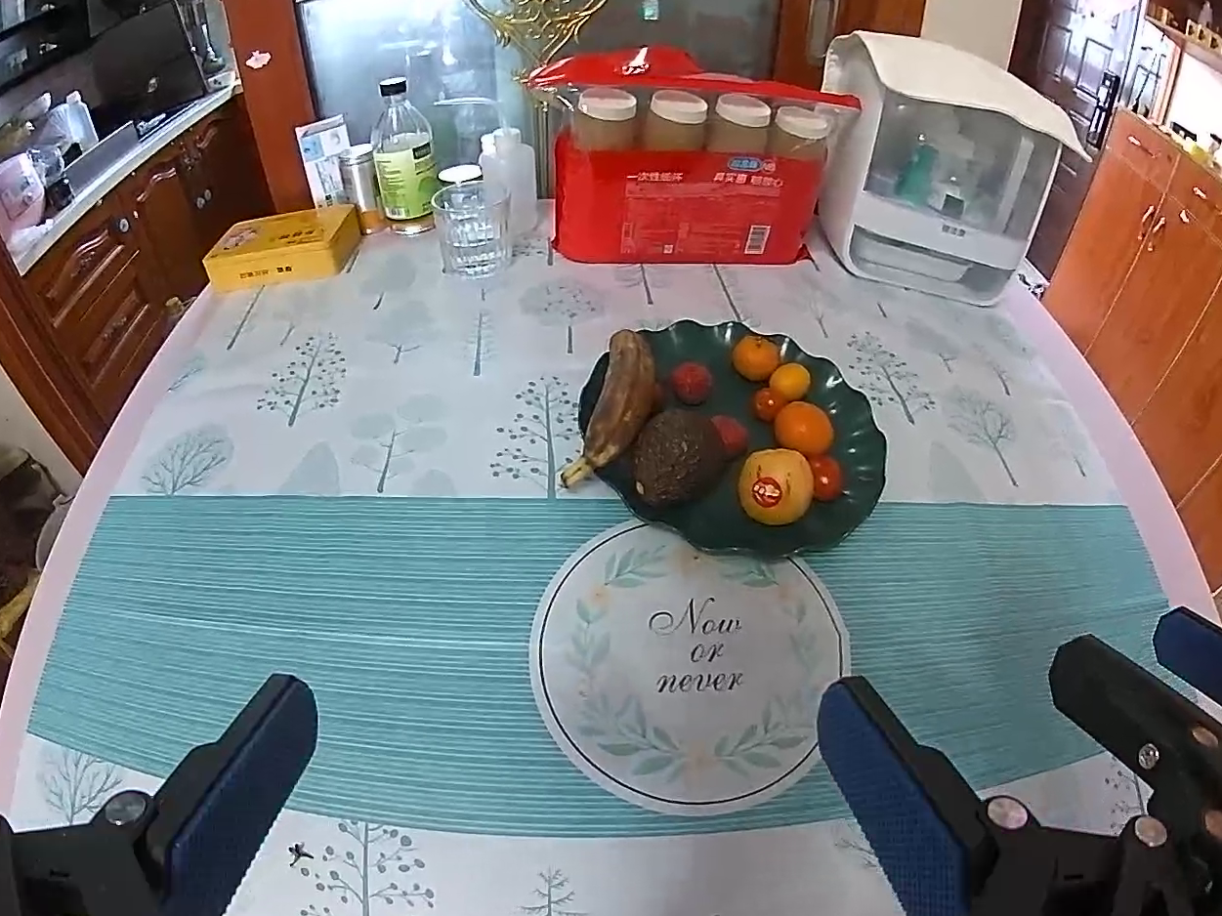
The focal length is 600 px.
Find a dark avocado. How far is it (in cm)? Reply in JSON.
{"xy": [680, 455], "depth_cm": 37.9}
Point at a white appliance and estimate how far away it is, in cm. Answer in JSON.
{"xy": [941, 173], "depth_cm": 48.7}
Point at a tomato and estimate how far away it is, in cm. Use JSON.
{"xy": [826, 473], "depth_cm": 40.3}
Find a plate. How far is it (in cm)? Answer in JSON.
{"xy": [712, 521], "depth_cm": 39.9}
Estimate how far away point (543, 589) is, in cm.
38.7
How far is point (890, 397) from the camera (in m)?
0.493
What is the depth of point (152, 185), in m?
1.257
